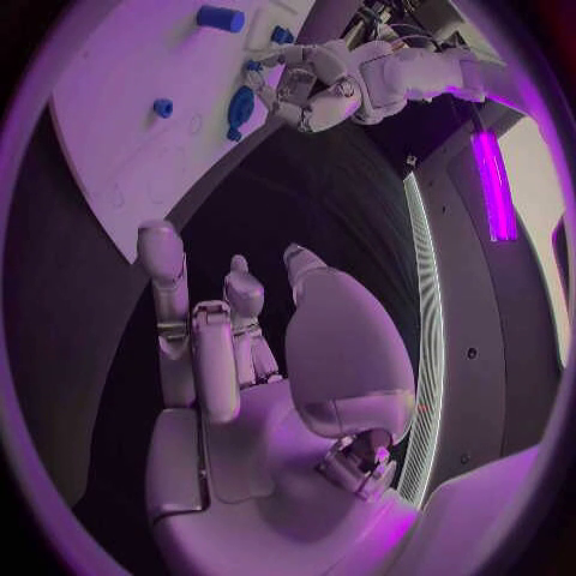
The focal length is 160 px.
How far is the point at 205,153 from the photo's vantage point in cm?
20.2

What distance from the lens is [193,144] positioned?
165 millimetres

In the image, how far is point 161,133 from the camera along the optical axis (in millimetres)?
104

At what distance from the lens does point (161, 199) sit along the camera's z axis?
164 millimetres

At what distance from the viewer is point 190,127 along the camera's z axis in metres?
0.139

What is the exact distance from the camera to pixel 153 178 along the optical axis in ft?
0.423

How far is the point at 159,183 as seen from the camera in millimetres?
143

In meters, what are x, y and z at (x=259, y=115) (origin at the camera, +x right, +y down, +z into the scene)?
(-0.056, -0.312, 0.286)

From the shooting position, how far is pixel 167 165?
0.461ft

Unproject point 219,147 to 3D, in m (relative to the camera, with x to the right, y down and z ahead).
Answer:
(-0.113, -0.193, 0.225)

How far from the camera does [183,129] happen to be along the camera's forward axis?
129 millimetres

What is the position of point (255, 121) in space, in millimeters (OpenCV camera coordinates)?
(-66, -297, 286)
